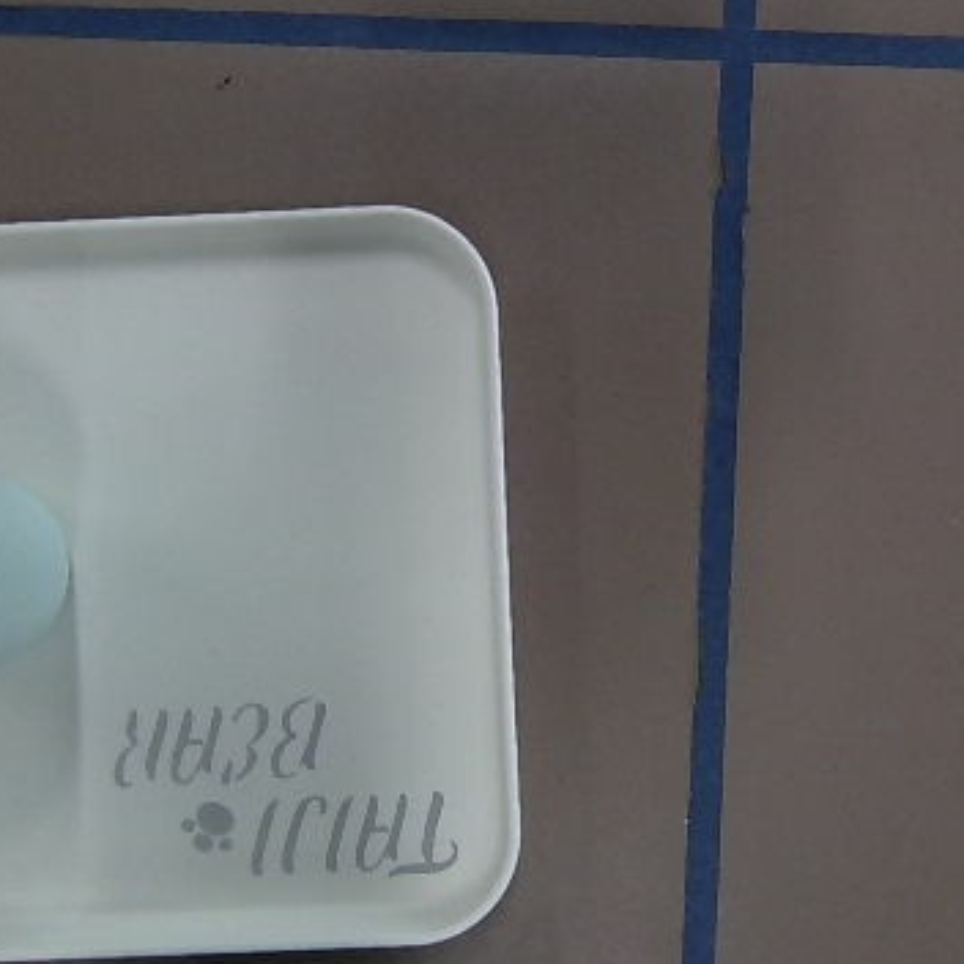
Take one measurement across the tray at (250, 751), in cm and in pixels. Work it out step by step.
Physical span ≈ 22.3 cm
Opposite edges: (51, 226), (78, 954)
Apparent span = √((78 − 51)² + (954 − 226)²) = 729 px
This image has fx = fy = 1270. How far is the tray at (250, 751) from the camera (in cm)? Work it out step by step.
Depth = focal length × physical span ÷ apparent span = 1270 × 22.3 ÷ 729 = 38.8 cm
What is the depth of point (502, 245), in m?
0.393
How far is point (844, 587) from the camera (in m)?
0.391
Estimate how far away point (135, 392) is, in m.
0.391
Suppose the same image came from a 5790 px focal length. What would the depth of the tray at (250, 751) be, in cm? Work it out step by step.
Depth = focal length × physical span ÷ apparent span = 5790 × 22.3 ÷ 729 = 177.1 cm
